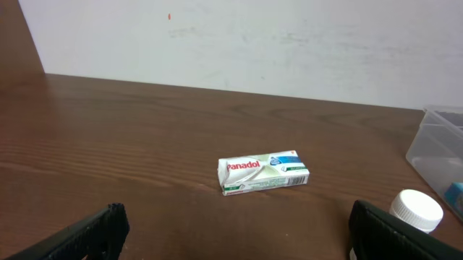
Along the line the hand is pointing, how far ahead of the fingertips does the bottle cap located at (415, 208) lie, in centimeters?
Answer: 6.1 centimeters.
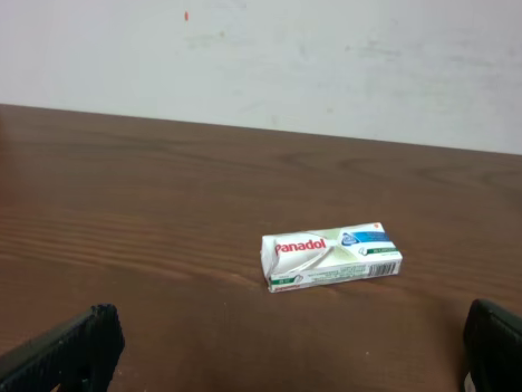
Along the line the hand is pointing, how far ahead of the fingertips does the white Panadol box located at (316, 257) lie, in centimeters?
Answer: 19.1 centimeters.
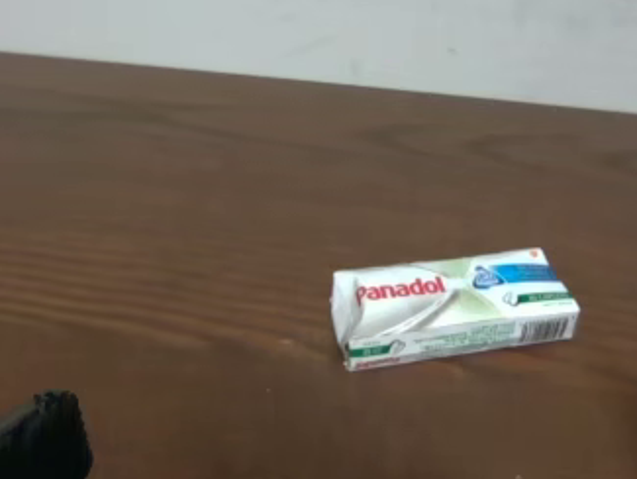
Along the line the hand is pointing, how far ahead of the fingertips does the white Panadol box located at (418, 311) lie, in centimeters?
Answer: 18.8 centimeters.
